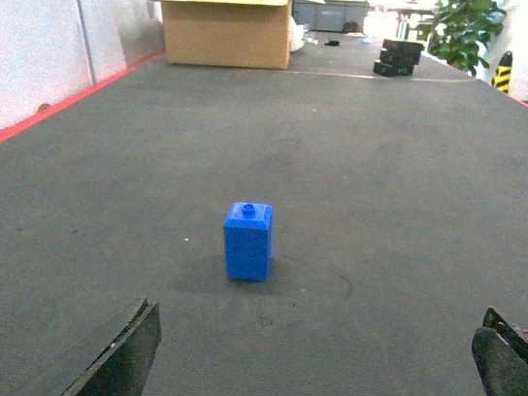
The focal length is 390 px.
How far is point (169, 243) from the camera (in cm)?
47.9
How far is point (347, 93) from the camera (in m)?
1.19
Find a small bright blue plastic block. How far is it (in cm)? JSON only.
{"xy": [247, 224], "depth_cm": 39.1}
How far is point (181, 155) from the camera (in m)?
0.72
